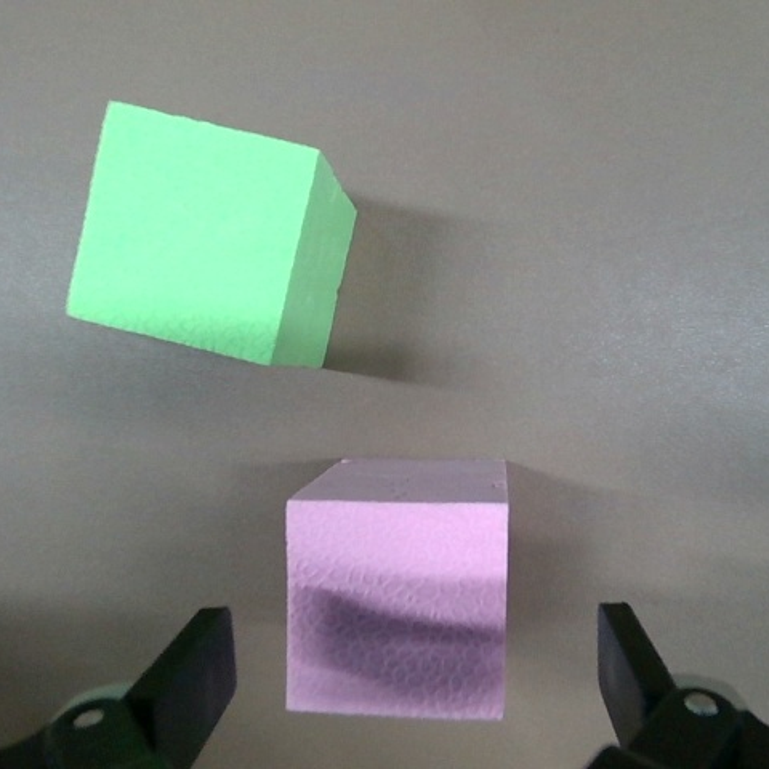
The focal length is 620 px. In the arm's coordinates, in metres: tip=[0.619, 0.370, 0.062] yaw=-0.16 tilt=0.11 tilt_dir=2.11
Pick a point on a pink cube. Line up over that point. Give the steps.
Pink cube: at (399, 585)
Going straight down, the gripper lands at: (421, 601)
Offset right in the image ~ -0.006 m
Offset up in the image ~ 0.004 m
Image right, in the arm's axes = (cos(yaw), sin(yaw)) = (cos(-0.16), sin(-0.16)) = (0.987, -0.159)
Image up, in the arm's axes = (-sin(yaw), cos(yaw)) = (0.159, 0.987)
Move = offset right * image right + offset up * image up = -0.006 * (0.987, -0.159) + 0.004 * (0.159, 0.987) = (-0.005, 0.005) m
New position = tip + move = (0.619, 0.370) + (-0.005, 0.005) = (0.614, 0.375) m
Distance to move = sqrt((-0.005)**2 + 0.005**2) = 0.007 m
Lined up already (within 0.02 m)? 0.007 < 0.02, so yes
